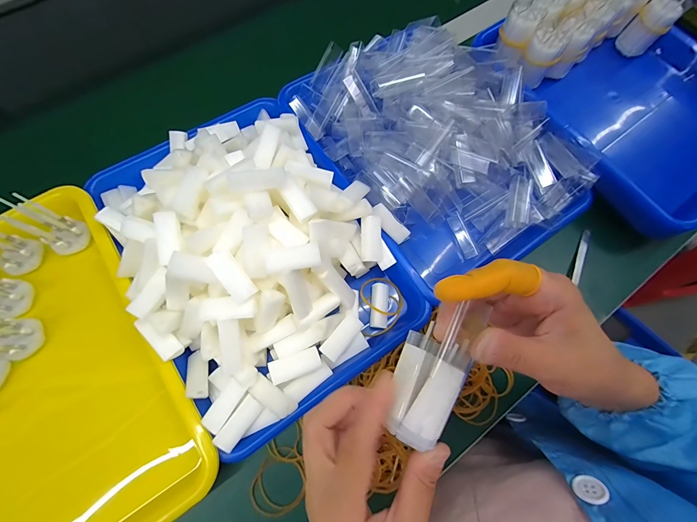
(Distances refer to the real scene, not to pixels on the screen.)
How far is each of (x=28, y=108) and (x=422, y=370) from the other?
4.877ft

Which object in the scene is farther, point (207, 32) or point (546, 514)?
point (207, 32)

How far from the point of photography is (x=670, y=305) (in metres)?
1.12

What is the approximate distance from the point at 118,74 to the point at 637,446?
1.70 meters

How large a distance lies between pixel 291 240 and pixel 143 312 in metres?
0.14

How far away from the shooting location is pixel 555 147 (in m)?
0.36

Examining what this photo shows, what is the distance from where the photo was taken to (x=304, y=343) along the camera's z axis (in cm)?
29.6

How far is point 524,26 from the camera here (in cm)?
36.5

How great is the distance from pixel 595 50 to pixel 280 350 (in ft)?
1.92

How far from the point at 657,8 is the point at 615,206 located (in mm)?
274

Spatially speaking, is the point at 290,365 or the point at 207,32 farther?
the point at 207,32

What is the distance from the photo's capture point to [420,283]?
31.8 cm

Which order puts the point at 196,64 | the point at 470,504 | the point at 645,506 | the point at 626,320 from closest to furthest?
the point at 645,506, the point at 470,504, the point at 626,320, the point at 196,64

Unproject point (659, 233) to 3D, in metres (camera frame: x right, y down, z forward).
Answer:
(0.345, -0.031, 0.344)

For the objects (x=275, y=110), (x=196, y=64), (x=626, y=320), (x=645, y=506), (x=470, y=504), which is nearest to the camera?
(x=645, y=506)

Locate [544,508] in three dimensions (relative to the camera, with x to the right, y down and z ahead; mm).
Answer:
(136, 172, 214)

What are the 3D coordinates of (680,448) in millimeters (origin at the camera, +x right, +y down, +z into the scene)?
(245, 139, 227)

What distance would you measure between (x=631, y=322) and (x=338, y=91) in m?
0.66

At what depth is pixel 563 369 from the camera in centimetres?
17.8

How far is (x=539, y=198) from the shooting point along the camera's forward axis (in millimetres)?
359

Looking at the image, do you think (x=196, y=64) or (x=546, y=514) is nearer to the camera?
(x=546, y=514)

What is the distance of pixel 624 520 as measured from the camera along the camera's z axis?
0.620 ft

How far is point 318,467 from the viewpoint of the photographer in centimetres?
18.2
